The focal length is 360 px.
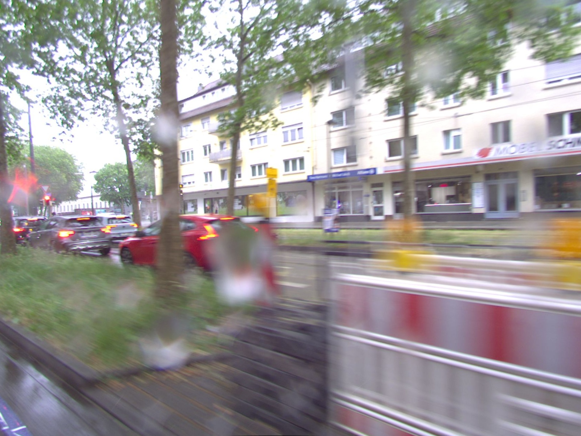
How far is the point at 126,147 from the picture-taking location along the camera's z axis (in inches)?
807

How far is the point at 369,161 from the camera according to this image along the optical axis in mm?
26355

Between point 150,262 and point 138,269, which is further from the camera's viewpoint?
point 150,262

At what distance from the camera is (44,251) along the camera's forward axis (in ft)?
35.3

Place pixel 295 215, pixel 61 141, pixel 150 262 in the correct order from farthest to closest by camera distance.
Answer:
pixel 295 215 > pixel 61 141 > pixel 150 262

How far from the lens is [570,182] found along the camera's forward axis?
2378 cm

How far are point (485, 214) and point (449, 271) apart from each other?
14473 millimetres

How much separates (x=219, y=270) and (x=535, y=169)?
65.7ft

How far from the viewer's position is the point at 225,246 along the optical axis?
24.5 feet

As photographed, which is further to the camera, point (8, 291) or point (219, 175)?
point (219, 175)

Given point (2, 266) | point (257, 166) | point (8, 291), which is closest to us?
point (8, 291)

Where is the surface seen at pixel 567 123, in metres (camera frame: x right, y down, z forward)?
(14.49, -4.80, 19.55)

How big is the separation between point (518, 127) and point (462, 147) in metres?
2.96

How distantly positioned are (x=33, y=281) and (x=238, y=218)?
407 cm

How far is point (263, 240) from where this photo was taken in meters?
3.68

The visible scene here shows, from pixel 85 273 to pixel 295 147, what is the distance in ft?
81.1

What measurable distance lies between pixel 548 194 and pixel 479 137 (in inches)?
276

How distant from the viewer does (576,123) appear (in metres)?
22.9

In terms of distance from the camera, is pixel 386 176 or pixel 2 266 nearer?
pixel 2 266

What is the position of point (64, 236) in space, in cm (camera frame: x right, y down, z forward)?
(-747, 60, 1169)

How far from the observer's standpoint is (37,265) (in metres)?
8.48

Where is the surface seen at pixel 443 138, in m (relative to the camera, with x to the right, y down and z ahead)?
(9.71, -4.92, 23.43)

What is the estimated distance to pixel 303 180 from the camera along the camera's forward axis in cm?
3001
